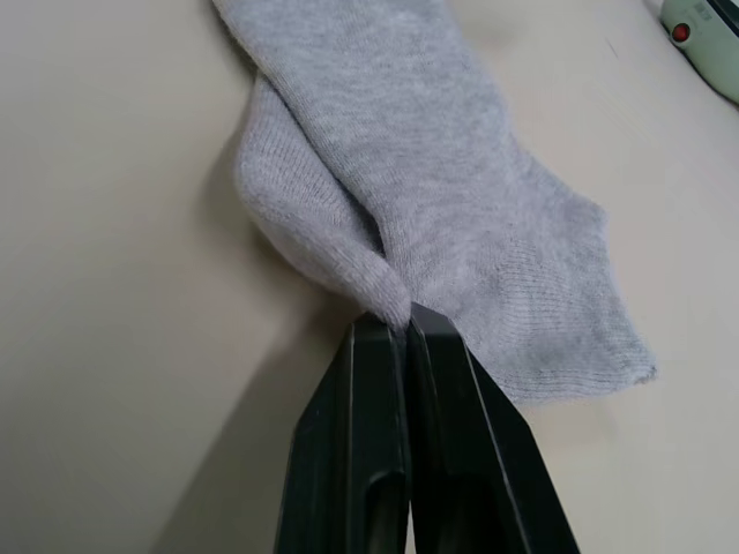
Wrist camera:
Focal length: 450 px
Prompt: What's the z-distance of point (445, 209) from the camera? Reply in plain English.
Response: Roughly 121 millimetres from the viewpoint.

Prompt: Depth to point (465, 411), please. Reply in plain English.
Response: Approximately 64 millimetres.

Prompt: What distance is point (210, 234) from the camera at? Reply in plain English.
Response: About 99 millimetres.

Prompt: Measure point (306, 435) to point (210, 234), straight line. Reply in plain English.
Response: approx 54 millimetres

